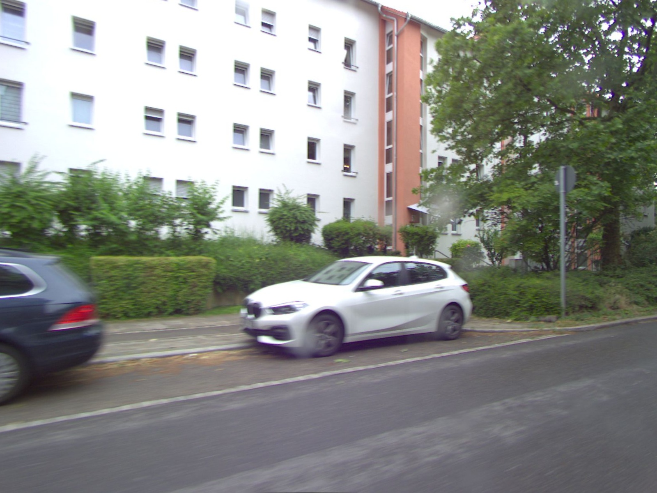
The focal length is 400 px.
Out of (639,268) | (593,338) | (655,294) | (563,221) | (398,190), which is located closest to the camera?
(593,338)

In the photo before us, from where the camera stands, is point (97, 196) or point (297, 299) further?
point (97, 196)

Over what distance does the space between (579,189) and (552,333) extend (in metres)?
3.80

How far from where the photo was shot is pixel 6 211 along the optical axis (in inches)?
381

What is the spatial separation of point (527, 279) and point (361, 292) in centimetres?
532

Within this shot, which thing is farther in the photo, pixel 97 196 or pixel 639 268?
pixel 639 268

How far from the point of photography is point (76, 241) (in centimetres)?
1109

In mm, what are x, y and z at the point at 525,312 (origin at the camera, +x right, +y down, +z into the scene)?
(4286, 1379, 9028)

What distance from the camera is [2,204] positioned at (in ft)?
31.6

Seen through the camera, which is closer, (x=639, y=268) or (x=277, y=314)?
(x=277, y=314)

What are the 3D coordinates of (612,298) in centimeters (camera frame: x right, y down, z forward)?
(691, 122, 1018)

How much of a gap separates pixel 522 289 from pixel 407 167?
12394 mm

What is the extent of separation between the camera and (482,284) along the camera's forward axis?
34.0 feet

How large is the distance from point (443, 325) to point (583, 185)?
7.07m

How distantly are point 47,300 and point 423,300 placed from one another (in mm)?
5400

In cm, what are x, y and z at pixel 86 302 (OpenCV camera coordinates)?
(-273, 61, 443)

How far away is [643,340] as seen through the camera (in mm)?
7140

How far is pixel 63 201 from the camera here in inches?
424

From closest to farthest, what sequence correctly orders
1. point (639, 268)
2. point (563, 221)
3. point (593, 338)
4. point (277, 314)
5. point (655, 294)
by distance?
1. point (277, 314)
2. point (593, 338)
3. point (563, 221)
4. point (655, 294)
5. point (639, 268)

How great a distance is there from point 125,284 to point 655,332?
1178cm

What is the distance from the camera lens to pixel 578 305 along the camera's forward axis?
30.3ft

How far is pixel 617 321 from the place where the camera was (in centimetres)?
876

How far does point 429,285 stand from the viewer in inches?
280
